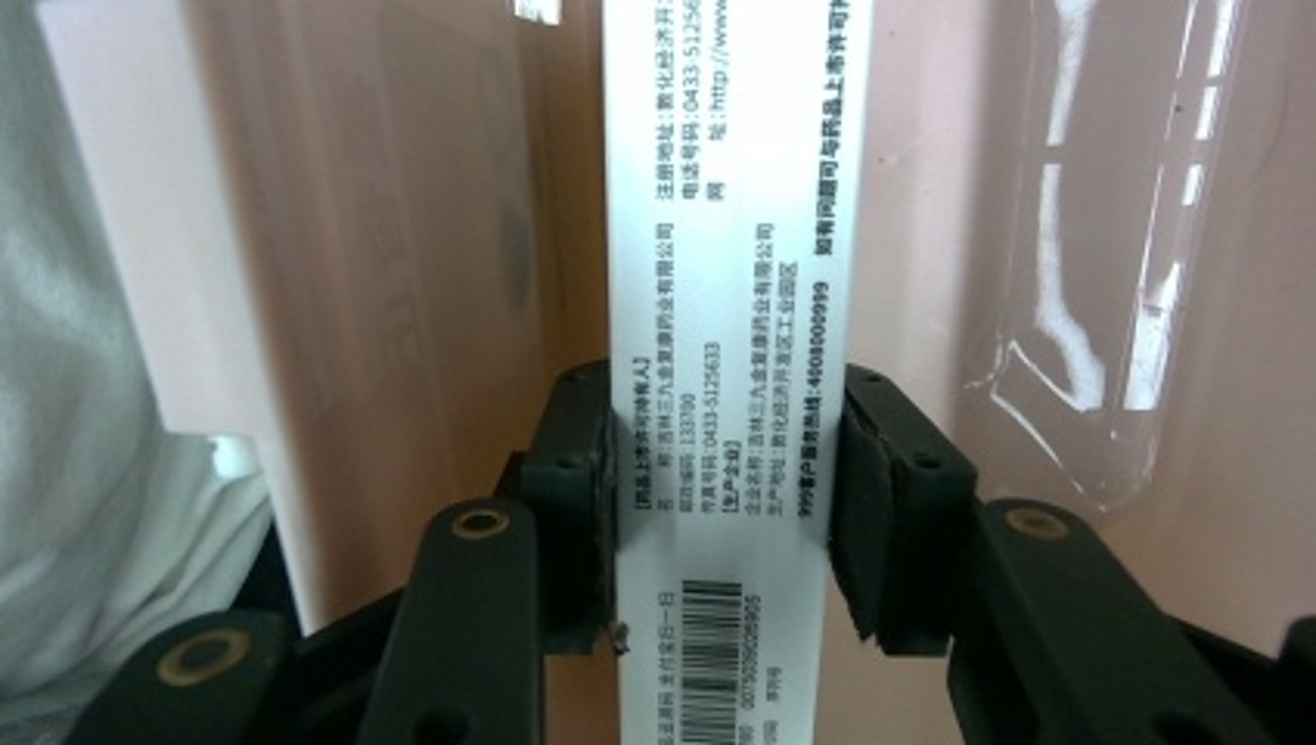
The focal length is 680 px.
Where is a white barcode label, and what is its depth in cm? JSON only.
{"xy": [734, 72], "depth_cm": 6.3}
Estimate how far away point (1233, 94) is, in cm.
14.7
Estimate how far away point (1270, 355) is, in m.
0.150
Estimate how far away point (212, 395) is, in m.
0.052
